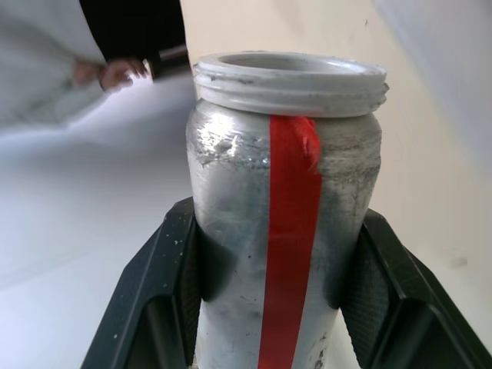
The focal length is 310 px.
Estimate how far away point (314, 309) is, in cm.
7.4
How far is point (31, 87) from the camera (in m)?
0.855
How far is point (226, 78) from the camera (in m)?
0.058
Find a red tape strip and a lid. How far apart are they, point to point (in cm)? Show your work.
Red tape strip: at (294, 141), depth ≈ 5.6 cm
Lid: at (282, 84), depth ≈ 5.5 cm
Offset in the image plane ≈ 1.0 cm
Depth offset = 5.6 - 5.5 = 0.1 cm
Total distance = √(offset in the image plane² + depth offset²) = √(1.0² + 0.1²) = 1.0 cm
